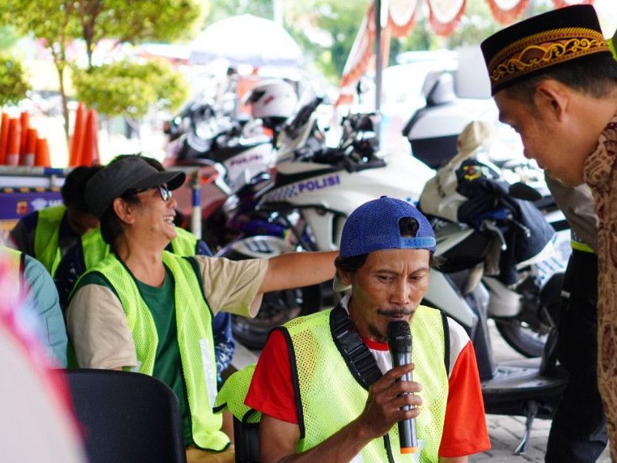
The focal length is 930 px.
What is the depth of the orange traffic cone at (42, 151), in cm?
702.0
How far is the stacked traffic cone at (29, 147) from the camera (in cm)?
695.3
